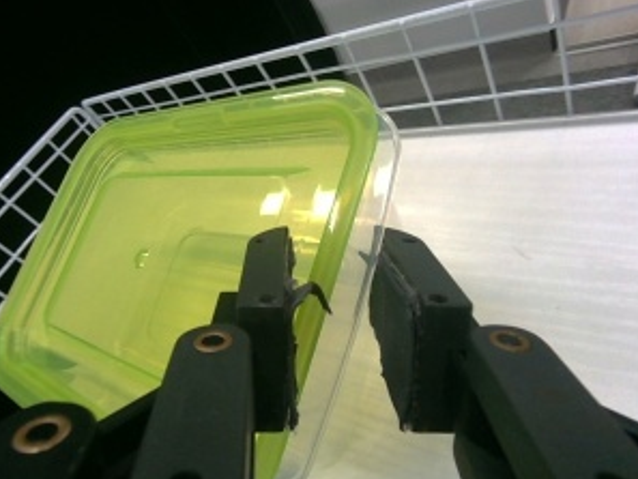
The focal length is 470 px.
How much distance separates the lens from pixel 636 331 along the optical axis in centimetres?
12.2

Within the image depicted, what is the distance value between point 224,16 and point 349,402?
1.332 m

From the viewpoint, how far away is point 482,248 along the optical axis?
0.515 feet

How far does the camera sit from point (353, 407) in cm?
14.1

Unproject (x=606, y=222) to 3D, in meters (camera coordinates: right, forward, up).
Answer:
(0.085, 0.143, 0.005)

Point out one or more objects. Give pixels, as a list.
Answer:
- container [160, 273]

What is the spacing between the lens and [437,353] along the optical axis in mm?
75

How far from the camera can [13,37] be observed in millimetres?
980

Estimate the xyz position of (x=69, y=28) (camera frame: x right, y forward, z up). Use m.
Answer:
(-0.588, 1.061, 0.497)

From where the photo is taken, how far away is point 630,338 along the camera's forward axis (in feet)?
0.398

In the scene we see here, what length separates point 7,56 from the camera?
97.7 centimetres

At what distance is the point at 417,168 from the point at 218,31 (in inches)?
50.19

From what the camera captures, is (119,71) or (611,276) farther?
(119,71)

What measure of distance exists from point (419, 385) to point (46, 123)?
1.210 metres

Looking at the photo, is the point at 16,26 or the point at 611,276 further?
the point at 16,26

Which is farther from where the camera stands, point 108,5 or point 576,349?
point 108,5

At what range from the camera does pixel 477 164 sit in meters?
0.181

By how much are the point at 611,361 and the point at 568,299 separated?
2.0 cm
